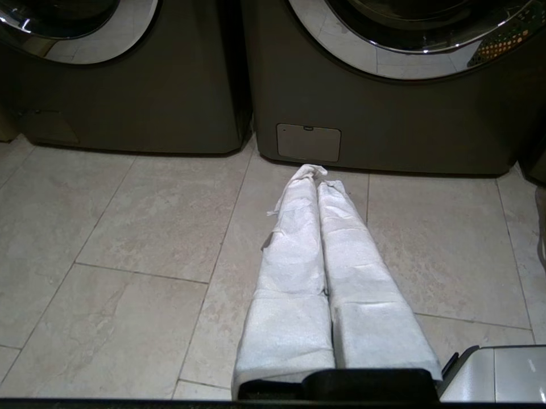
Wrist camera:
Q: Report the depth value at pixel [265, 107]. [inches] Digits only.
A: 35.3
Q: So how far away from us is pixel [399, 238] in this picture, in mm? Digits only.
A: 872
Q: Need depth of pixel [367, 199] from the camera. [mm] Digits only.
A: 952
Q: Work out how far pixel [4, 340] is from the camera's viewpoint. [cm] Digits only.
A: 76.2
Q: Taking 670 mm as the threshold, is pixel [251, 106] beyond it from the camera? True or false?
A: True
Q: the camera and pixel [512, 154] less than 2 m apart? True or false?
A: True
